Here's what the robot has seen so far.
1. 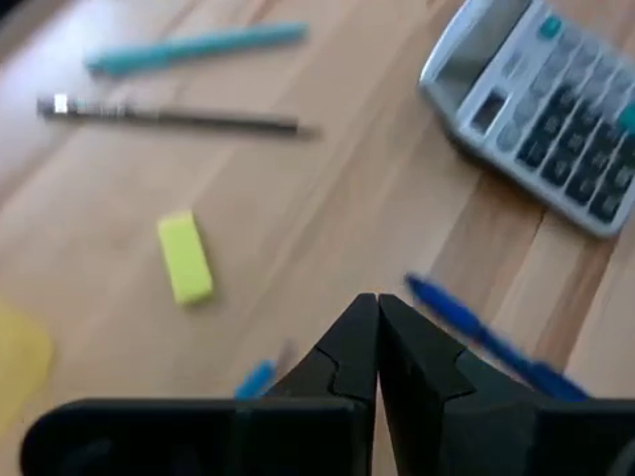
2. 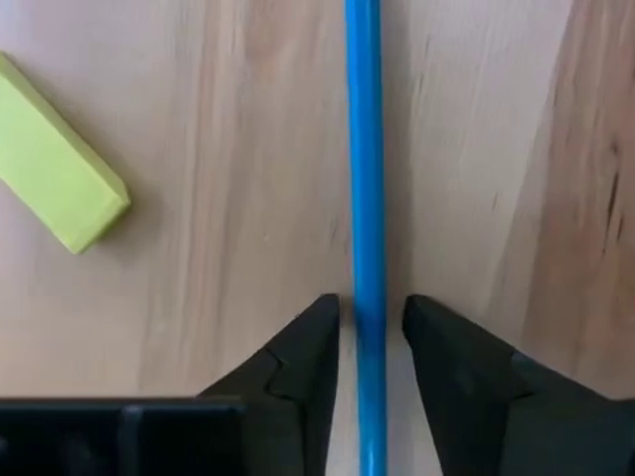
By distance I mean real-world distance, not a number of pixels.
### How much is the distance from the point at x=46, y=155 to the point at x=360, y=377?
~0.09 m

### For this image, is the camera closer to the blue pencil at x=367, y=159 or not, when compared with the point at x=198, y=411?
No

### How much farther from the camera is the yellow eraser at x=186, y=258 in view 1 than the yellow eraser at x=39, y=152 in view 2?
0.13 m

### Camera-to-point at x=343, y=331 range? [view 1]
~0.08 m

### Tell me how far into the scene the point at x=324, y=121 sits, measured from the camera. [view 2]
~0.10 m

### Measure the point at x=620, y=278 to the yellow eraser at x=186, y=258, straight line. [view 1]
~0.25 m

